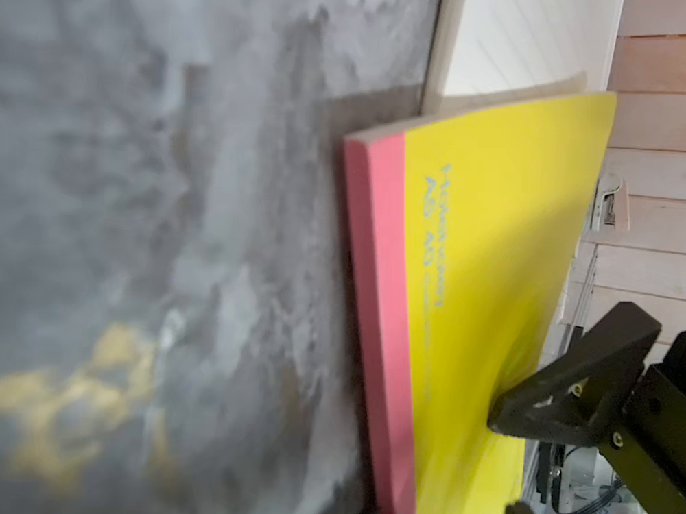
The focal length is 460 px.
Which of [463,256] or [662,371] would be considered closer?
[463,256]

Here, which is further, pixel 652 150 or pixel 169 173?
pixel 652 150

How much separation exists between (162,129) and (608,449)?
0.219 metres

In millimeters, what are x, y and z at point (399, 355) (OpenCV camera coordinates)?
(11, 17, 84)

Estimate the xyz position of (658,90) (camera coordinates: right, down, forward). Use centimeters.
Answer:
(42.0, -21.0, 54.4)

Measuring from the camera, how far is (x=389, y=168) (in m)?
0.070

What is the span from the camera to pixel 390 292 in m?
0.078

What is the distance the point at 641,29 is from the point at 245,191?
26.77 inches

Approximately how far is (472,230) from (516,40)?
0.057 meters

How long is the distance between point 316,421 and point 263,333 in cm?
2.1

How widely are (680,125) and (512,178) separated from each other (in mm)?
602

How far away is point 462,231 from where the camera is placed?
0.322ft

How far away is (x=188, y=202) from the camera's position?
5.1 centimetres

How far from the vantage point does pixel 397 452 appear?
0.091m

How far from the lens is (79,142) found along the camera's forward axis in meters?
0.042

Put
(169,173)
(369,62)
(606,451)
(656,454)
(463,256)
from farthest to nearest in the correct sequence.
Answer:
1. (606,451)
2. (656,454)
3. (463,256)
4. (369,62)
5. (169,173)

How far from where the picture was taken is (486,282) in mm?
120

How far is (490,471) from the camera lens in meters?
0.178

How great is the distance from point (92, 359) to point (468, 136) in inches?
2.79

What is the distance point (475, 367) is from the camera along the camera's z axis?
12.9 centimetres

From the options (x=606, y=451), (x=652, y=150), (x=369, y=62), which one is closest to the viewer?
(x=369, y=62)

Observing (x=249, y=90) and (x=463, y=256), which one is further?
(x=463, y=256)

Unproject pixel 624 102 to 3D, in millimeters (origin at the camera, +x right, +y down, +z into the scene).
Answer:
(388, -201, 571)
